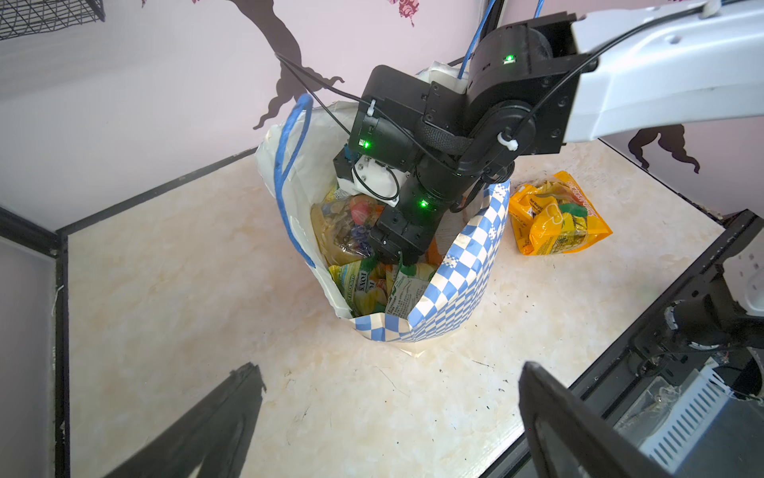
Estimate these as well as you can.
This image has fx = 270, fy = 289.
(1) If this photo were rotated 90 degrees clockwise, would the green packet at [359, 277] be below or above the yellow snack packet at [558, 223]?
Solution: above
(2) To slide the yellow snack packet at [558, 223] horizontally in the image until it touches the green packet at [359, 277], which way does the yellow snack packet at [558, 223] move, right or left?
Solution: left
